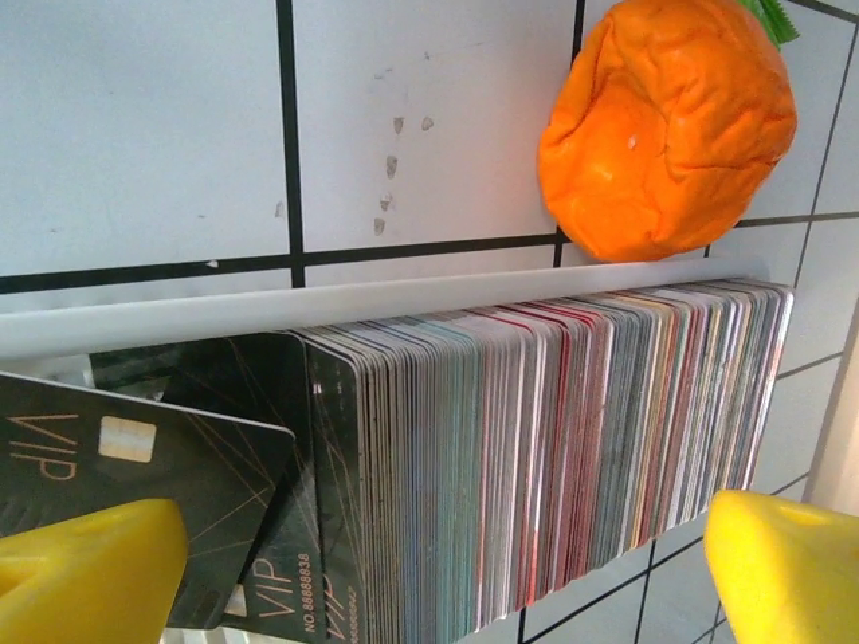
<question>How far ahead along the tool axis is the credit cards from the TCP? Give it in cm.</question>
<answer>Along where the gripper points, the separation between its tips and the credit cards is 4.2 cm.</answer>
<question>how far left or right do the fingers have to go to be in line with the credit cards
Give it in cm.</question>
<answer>The left/right gap between the gripper fingers and the credit cards measures 3.3 cm to the right.</answer>
